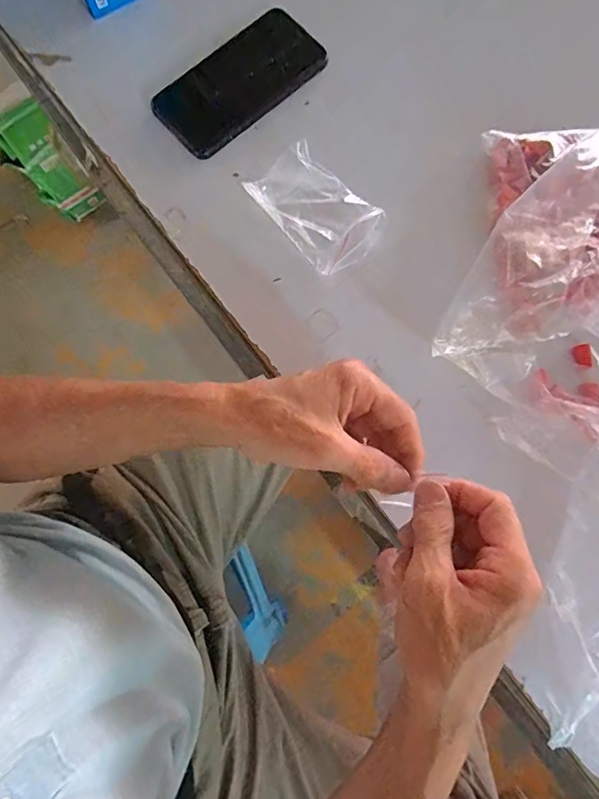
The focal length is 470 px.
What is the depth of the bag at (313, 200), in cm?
41.0
